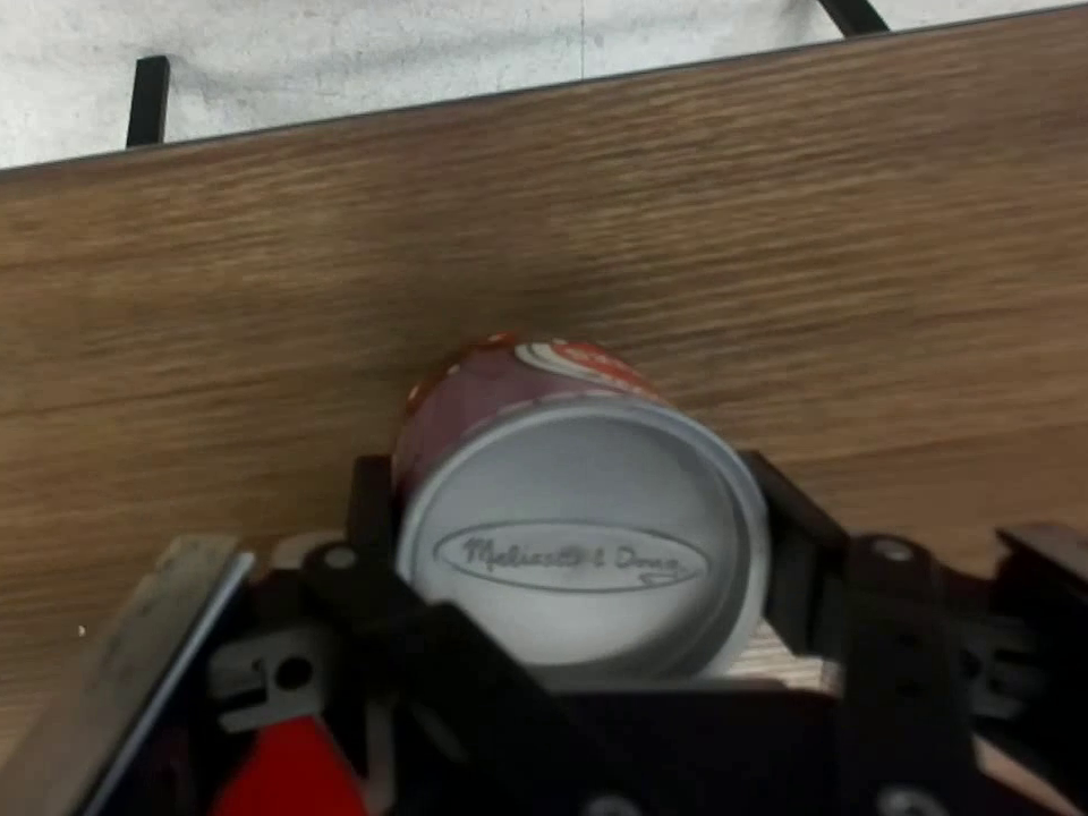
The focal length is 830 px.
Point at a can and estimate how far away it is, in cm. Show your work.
Pixel: (578, 533)
Opposite edges: (414, 402), (748, 638)
Span in the image = √((748 - 414)² + (638 - 402)²) = 409 px
Actual span ≈ 7.3 cm
Depth = focal length × actual span / span in the image = 830 × 7.3 / 409 = 14.8 cm
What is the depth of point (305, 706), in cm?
11.8
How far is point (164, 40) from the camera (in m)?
0.909
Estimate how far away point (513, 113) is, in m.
0.203
